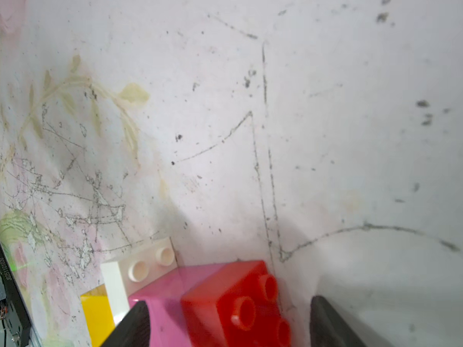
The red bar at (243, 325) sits 1.3 centimetres from the gripper's fingertips.
